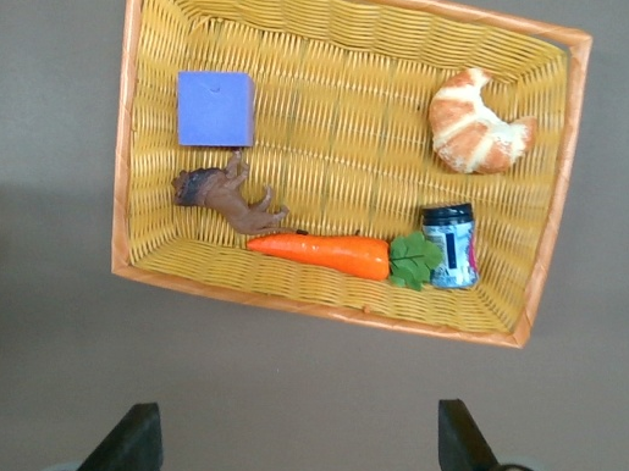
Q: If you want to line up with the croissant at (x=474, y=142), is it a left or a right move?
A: Relative to my fingers, the croissant at (x=474, y=142) is on my right.
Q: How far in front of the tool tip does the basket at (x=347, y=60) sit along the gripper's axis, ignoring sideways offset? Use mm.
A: Moving straight along its axis, the tool tip reaches the level of the basket at (x=347, y=60) after 317 millimeters.
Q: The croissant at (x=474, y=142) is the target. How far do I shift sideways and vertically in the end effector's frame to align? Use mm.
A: The alignment correction needed for the croissant at (x=474, y=142) in gripper coordinates is 140 millimeters to the right and 113 millimeters up.
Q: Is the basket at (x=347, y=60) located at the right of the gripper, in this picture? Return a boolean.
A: true
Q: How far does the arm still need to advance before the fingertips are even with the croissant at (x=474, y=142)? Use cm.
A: The forward offset of the croissant at (x=474, y=142) from the gripper's fingertips along the gripper's pointing direction is 27.0 centimeters.
